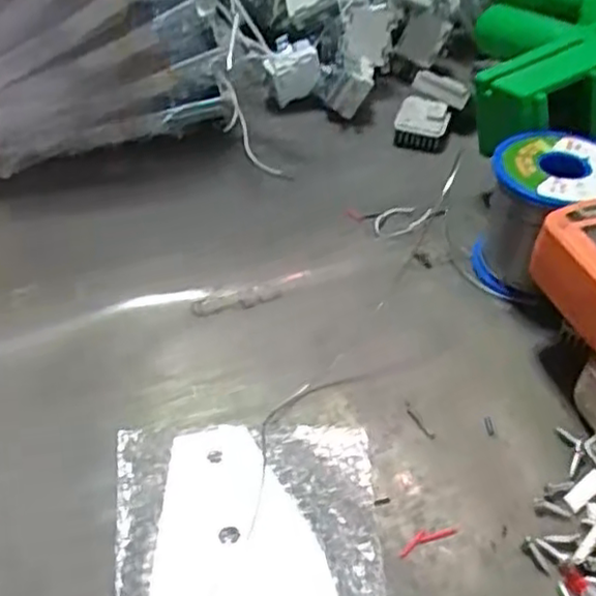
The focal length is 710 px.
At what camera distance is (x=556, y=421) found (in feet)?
1.017

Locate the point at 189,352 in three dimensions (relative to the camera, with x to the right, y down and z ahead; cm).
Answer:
(-5.1, 2.6, 33.7)

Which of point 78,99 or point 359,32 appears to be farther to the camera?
point 359,32

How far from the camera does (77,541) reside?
0.271 metres

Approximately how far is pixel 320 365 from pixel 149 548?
121 mm

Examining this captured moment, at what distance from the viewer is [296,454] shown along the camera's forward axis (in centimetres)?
27.8

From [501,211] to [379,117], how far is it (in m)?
0.160

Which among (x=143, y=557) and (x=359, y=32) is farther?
(x=359, y=32)

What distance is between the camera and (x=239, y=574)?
0.779 feet

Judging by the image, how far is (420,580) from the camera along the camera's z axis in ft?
0.845

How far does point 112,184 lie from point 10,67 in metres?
0.084

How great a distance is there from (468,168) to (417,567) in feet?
0.884

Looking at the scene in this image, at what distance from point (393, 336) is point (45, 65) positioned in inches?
10.01

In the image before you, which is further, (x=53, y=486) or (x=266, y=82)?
(x=266, y=82)

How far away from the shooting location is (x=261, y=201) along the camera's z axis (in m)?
0.432

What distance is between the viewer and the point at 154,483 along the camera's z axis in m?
0.266

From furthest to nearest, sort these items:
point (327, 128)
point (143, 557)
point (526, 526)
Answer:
point (327, 128) → point (526, 526) → point (143, 557)

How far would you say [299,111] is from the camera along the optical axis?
50.7 cm

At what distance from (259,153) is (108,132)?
9.6cm

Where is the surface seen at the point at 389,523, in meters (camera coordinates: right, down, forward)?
(0.036, 0.088, 0.275)

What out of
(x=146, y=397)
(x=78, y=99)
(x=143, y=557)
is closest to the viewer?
(x=143, y=557)

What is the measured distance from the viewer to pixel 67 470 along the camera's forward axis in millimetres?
291

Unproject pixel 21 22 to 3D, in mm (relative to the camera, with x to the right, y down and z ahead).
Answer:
(-153, -152, 400)
